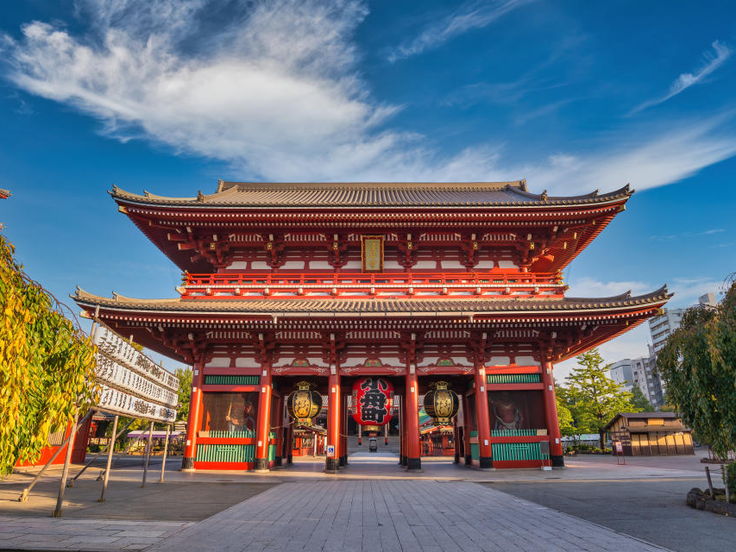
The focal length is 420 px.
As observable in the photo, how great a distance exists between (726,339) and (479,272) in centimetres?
1154

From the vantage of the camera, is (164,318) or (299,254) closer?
(164,318)

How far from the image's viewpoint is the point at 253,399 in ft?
56.4

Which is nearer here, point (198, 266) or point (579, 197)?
point (579, 197)

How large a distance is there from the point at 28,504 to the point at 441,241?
51.2 feet

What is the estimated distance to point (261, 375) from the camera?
17.1 metres

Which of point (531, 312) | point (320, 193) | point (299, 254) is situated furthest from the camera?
point (320, 193)

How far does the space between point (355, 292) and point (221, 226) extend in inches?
255

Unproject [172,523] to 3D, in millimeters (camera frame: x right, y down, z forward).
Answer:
(-3345, 4228, 7196)

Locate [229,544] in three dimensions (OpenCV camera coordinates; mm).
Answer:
(-1900, 3705, 5786)

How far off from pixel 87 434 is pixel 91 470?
14.3 ft

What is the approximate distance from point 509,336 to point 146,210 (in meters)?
15.7

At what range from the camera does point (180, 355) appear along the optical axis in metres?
18.7

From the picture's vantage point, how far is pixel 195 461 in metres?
16.4

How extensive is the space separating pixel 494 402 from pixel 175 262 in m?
17.0

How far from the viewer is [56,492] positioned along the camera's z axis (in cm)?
1087

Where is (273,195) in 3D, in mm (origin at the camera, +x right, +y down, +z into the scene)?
(-5484, -4725, 24494)

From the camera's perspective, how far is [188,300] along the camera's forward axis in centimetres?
1729

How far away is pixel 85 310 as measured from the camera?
15.5m

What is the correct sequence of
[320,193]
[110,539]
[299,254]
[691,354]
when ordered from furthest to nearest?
[320,193]
[299,254]
[691,354]
[110,539]

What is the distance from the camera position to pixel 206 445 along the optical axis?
54.3 feet

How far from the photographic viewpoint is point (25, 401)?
479 cm

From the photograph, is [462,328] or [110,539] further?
[462,328]
